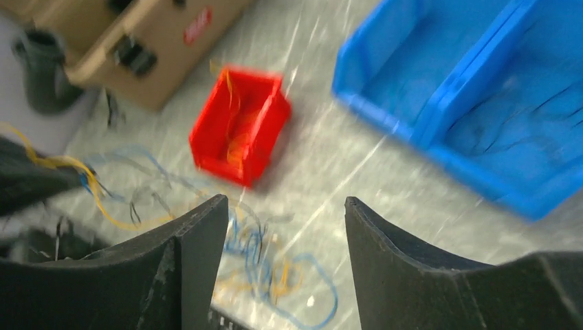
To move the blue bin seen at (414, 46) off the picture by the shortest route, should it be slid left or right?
Right
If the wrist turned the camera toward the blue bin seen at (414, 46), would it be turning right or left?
Right
